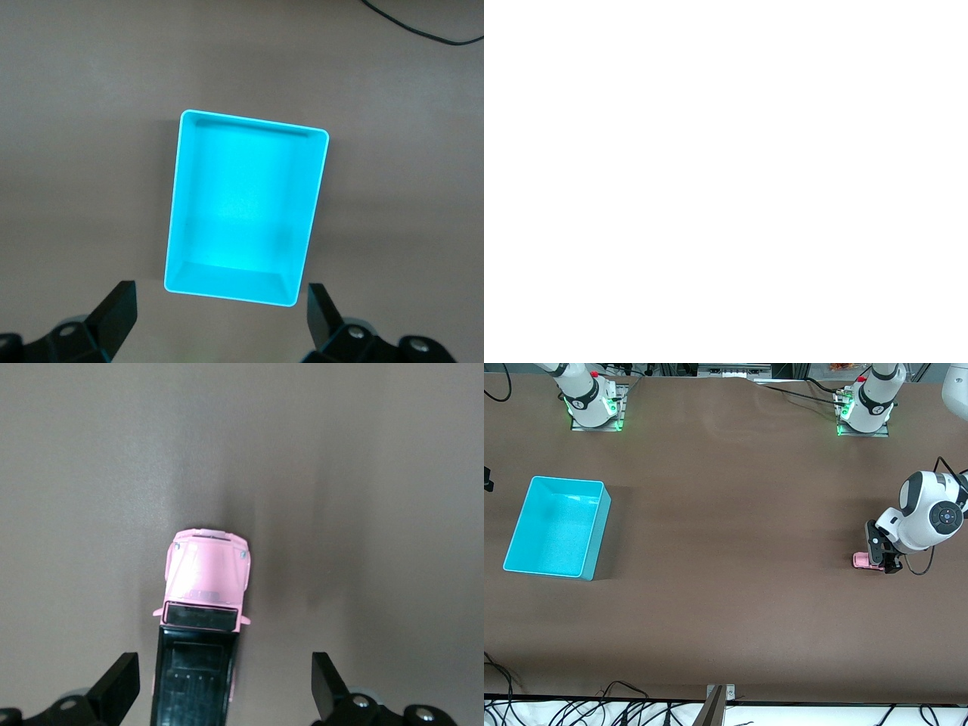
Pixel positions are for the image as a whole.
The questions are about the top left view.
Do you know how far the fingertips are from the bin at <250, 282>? 42.2 centimetres
